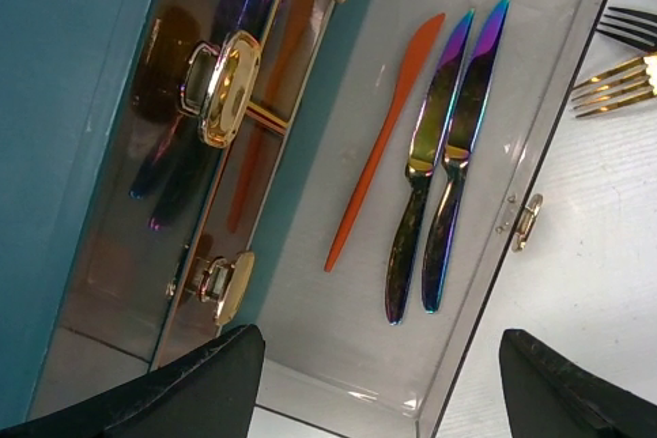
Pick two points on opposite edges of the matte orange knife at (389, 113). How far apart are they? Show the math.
Actual span: about 17.4 cm
Endpoints: (329, 250), (433, 17)
Span in pixels = sqrt((433 - 329)^2 + (250 - 17)^2) = 255 px
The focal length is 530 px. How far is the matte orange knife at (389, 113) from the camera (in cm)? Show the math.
Depth = focal length * actual span / span in pixels = 530 * 17.4 / 255 = 36.2 cm
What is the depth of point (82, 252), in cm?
15.3
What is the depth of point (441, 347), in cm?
38.2
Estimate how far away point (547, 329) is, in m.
0.375
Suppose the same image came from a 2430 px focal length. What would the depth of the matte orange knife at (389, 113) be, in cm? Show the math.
Depth = focal length * actual span / span in pixels = 2430 * 17.4 / 255 = 165.8 cm
